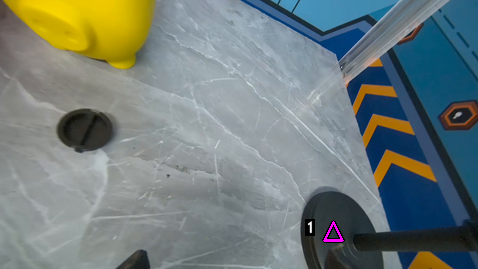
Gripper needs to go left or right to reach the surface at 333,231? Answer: The surface at 333,231? right.
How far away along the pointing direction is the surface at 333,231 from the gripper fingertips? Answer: The surface at 333,231 is 8.5cm ahead.
